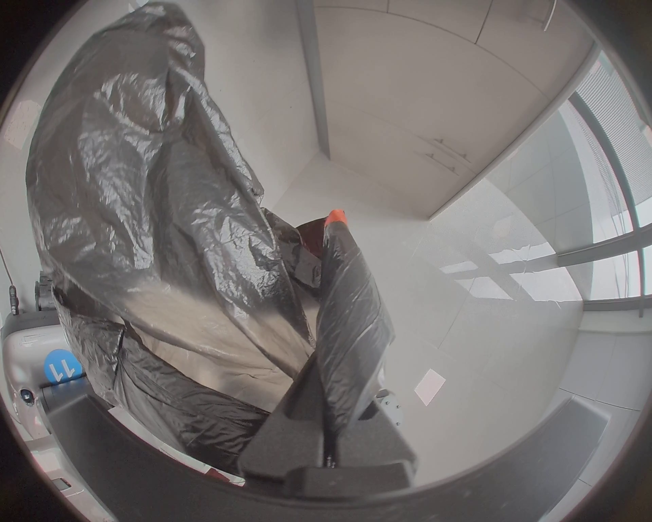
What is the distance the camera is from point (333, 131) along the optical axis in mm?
734

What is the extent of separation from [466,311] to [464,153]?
0.793 m

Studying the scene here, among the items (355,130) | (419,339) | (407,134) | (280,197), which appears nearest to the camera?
(407,134)

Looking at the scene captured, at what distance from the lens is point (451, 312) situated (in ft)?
2.627

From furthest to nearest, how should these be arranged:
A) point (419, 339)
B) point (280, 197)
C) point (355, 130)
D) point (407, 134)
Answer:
point (280, 197) > point (419, 339) > point (355, 130) > point (407, 134)

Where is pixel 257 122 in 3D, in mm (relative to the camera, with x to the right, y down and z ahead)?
(-254, -516, 523)

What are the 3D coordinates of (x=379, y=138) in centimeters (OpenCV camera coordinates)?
(22.3, -51.3, 62.4)

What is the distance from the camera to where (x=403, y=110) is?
0.447m

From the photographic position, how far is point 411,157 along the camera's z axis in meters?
0.613

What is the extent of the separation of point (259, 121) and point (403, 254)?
34.71 inches

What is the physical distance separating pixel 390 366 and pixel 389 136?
1057 millimetres

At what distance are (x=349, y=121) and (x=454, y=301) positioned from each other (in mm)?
1020

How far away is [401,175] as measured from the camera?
73.9cm

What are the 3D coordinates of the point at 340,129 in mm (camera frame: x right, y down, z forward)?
(71, -614, 698)

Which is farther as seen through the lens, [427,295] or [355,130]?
[427,295]

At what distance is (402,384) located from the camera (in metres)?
0.769

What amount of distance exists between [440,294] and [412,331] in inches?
9.57

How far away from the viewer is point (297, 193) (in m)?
0.963

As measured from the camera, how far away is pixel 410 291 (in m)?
0.837

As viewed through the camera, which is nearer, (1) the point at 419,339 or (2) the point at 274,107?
(2) the point at 274,107

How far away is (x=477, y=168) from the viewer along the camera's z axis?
1.460 feet

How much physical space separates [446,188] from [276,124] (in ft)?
2.506
